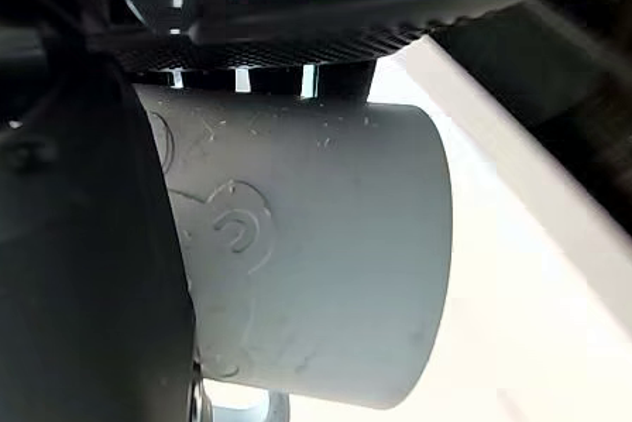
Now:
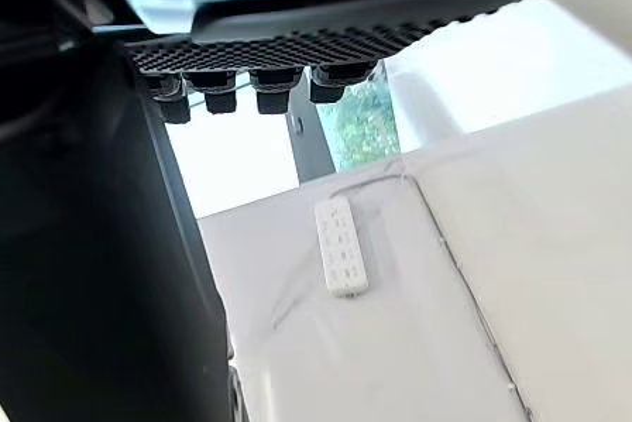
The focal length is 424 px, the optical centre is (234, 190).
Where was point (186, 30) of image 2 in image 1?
on the gripper
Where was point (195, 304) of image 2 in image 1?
on the gripper
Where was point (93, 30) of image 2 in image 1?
on the gripper
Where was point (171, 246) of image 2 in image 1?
on the gripper
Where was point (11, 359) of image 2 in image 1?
on the gripper
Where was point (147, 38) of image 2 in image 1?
on the gripper
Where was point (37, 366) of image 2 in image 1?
on the gripper
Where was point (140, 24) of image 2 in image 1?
on the gripper
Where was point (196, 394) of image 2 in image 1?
on the gripper
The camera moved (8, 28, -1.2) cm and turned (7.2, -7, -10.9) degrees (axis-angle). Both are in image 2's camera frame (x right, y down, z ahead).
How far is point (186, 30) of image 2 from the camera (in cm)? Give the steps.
Same point in image 1: it moves with the camera, so can't triangulate
Estimated depth ≈ 6.5 cm
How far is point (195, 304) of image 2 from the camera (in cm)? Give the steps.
Same point in image 1: it moves with the camera, so can't triangulate
Estimated depth ≈ 6.9 cm
